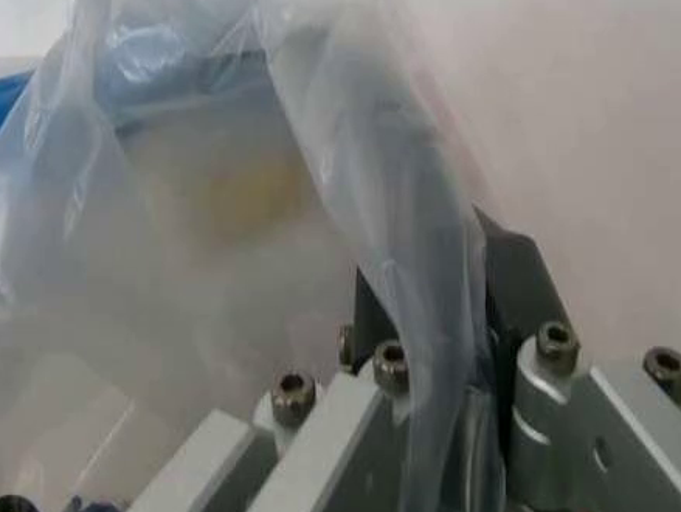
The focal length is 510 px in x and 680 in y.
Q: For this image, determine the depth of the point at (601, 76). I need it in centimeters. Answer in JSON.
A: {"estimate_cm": 34}
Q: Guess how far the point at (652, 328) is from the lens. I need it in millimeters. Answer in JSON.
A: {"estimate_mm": 407}
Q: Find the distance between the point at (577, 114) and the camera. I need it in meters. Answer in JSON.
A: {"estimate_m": 0.35}
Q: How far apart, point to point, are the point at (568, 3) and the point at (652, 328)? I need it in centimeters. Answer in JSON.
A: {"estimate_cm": 22}
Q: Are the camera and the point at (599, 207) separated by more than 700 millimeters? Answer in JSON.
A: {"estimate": false}
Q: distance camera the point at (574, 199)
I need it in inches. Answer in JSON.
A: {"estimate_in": 15}
